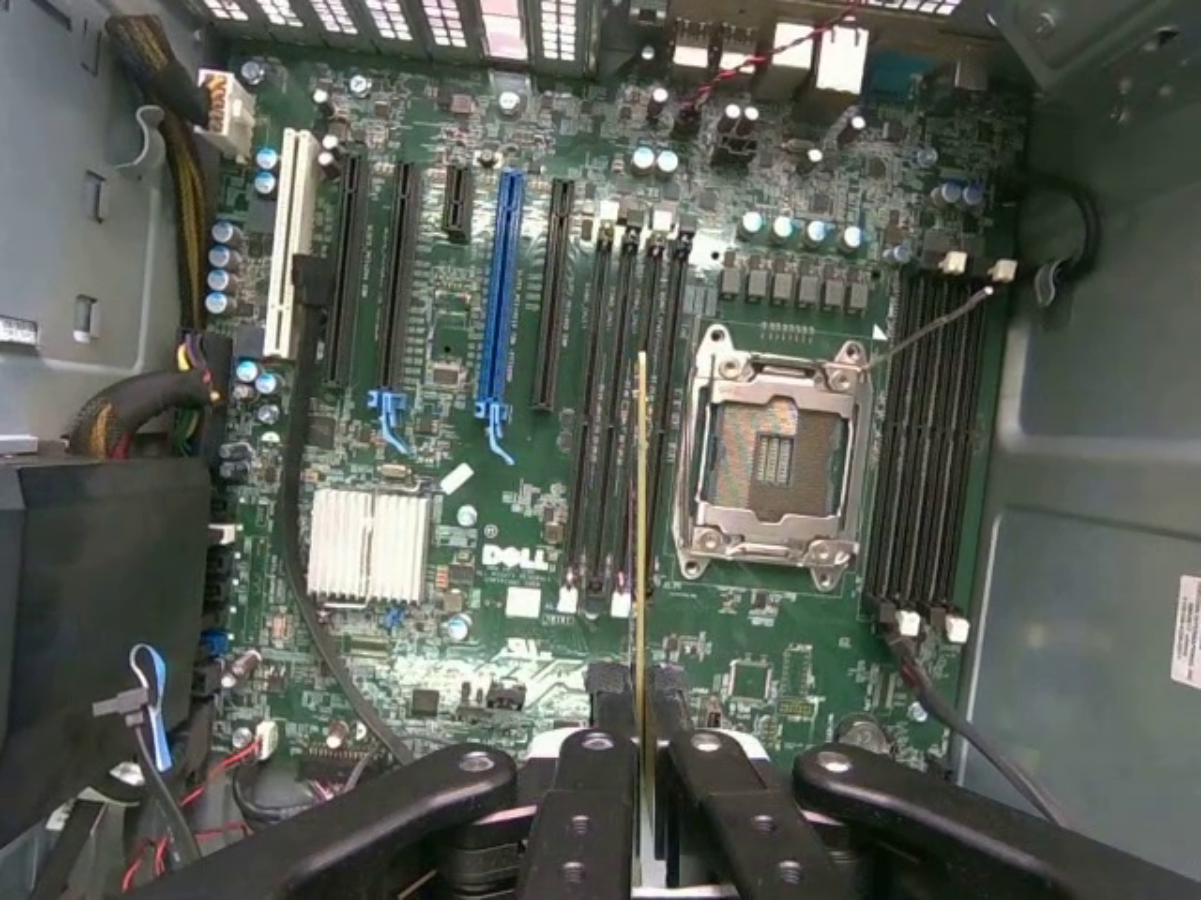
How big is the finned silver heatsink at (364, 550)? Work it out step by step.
True span ≈ 4.5 cm
Edges: (310, 545), (424, 556)
Apparent span = √((424 − 310)² + (556 − 545)²) = 115 px
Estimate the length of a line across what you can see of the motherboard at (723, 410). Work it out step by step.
True span ≈ 30.9 cm
Edges: (233, 400), (991, 416)
Apparent span = √((991 − 233)² + (416 − 400)²) = 758 px
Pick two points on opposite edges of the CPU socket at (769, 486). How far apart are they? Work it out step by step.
True span ≈ 8.3 cm
Edges: (763, 561), (782, 357)
Apparent span = √((782 − 763)² + (561 − 357)²) = 205 px
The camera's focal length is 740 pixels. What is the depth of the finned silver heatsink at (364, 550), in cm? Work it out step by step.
Depth = focal length × true span ÷ apparent span = 740 × 4.5 ÷ 115 = 29.0 cm
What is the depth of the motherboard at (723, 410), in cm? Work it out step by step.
Depth = focal length × true span ÷ apparent span = 740 × 30.9 ÷ 758 = 30.2 cm
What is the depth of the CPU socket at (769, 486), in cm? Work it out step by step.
Depth = focal length × true span ÷ apparent span = 740 × 8.3 ÷ 205 = 30.0 cm
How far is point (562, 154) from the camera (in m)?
0.295
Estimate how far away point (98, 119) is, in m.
0.228
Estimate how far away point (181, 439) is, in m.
0.263
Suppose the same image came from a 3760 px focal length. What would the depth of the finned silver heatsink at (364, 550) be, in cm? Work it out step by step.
Depth = focal length × true span ÷ apparent span = 3760 × 4.5 ÷ 115 = 147.1 cm
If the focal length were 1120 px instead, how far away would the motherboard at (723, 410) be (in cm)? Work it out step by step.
Depth = focal length × true span ÷ apparent span = 1120 × 30.9 ÷ 758 = 45.7 cm
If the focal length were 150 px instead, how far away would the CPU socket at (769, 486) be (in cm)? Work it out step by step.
Depth = focal length × true span ÷ apparent span = 150 × 8.3 ÷ 205 = 6.1 cm
